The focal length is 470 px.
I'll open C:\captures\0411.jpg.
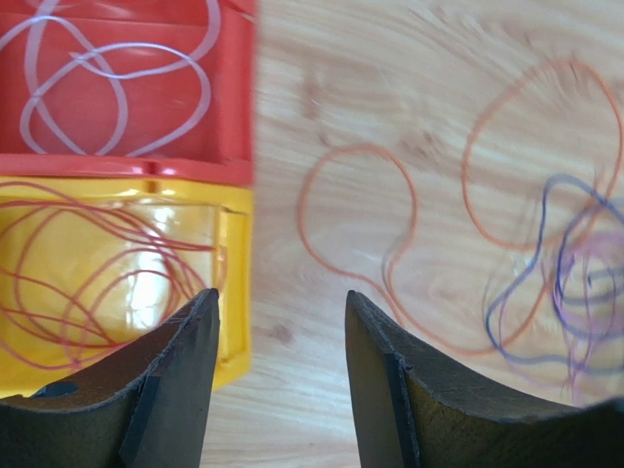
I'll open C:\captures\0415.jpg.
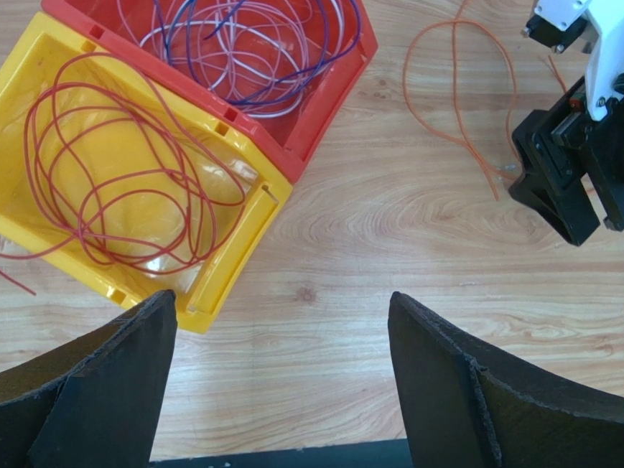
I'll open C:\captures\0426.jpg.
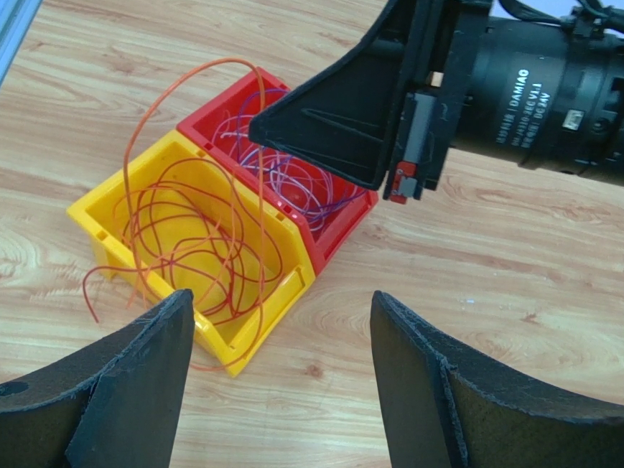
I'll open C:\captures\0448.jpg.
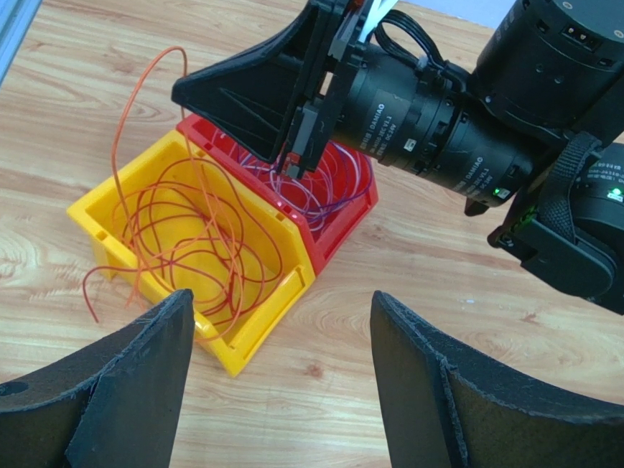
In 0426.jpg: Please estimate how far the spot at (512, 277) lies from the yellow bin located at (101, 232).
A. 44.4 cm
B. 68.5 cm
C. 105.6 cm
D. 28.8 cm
A
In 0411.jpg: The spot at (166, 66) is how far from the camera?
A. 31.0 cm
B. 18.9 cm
A
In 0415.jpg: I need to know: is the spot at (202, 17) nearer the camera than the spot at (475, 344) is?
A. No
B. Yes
A
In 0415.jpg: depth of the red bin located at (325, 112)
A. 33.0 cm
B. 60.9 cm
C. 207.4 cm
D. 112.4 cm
A
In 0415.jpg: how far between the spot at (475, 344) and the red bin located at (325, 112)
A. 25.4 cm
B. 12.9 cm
A
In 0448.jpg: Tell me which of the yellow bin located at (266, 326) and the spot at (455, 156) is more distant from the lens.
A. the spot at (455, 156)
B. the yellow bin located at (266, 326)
B
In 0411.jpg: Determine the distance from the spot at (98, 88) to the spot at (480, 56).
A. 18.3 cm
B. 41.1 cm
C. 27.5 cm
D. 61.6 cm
C
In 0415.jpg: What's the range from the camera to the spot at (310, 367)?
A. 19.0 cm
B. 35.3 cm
B
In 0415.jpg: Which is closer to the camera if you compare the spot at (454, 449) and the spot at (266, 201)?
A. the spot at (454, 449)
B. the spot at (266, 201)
A
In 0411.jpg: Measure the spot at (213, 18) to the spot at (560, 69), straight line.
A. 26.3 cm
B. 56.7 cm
A
